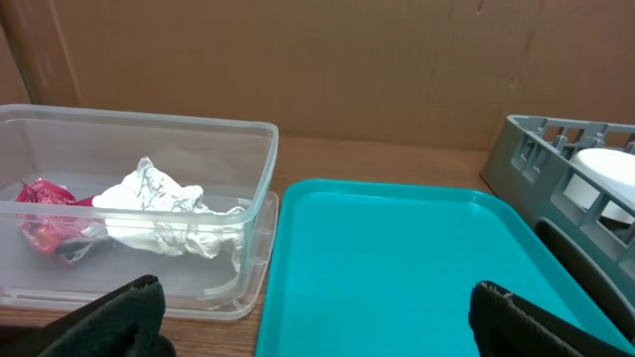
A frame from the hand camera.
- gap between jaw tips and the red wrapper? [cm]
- 29.1 centimeters
